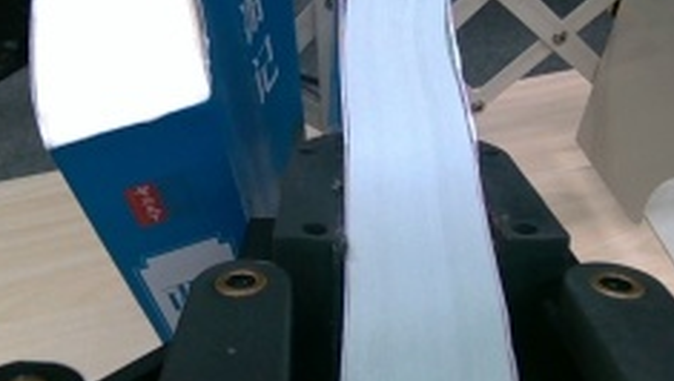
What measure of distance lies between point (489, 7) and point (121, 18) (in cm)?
162.1

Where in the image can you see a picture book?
(408, 242)

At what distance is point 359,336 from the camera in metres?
0.07

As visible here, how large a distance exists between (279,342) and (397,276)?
1.9 centimetres

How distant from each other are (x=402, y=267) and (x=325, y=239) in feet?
0.03

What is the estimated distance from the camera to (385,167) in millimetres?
87

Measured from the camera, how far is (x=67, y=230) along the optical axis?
0.39 metres

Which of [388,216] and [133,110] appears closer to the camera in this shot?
[388,216]

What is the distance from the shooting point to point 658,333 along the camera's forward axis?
6.3 cm

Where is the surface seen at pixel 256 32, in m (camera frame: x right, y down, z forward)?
(-0.032, -0.062, 0.242)

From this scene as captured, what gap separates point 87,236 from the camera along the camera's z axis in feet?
1.28

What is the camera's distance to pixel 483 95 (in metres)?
0.36

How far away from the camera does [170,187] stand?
114mm

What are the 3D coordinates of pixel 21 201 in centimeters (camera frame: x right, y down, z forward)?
(-20.9, 0.7, 41.2)

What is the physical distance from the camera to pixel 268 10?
0.820 ft

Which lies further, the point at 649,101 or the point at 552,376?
the point at 649,101

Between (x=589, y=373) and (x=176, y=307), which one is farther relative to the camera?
(x=176, y=307)

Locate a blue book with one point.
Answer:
(228, 27)

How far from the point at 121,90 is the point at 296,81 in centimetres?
19.5
